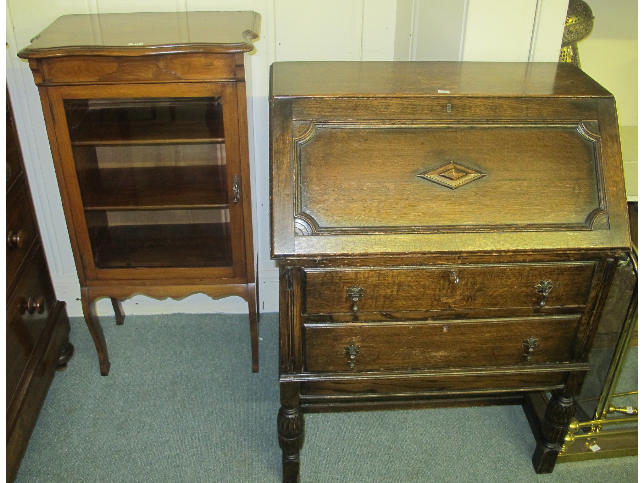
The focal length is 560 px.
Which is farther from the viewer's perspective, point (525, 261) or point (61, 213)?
point (61, 213)

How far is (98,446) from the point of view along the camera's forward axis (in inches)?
82.0

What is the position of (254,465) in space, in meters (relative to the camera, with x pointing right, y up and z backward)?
(-0.25, -0.81, -2.02)

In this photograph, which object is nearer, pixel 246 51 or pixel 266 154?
pixel 246 51

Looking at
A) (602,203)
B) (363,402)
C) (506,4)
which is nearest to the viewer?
(602,203)

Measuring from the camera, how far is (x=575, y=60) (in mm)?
2021

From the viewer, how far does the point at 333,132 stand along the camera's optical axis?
1.54 metres

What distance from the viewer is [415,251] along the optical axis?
1479mm

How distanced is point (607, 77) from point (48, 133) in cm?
214

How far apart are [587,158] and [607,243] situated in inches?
9.6

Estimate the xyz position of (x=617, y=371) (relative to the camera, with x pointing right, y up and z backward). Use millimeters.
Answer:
(1037, -456, -1965)

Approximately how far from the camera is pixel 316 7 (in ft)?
7.07

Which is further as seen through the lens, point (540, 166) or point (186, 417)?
point (186, 417)

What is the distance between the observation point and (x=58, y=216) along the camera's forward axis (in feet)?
8.28

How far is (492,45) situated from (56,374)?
7.16ft

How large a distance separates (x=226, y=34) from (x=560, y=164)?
42.8 inches

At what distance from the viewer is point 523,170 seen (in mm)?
1553

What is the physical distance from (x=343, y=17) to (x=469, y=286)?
3.99 ft

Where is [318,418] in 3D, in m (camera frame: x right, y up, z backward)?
(-0.01, -0.70, -2.22)

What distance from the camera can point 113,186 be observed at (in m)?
2.04

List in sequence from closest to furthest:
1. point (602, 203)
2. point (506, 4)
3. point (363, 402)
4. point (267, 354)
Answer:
point (602, 203) → point (506, 4) → point (363, 402) → point (267, 354)

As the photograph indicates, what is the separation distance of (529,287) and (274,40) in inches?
53.3

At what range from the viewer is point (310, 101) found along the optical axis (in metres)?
1.54
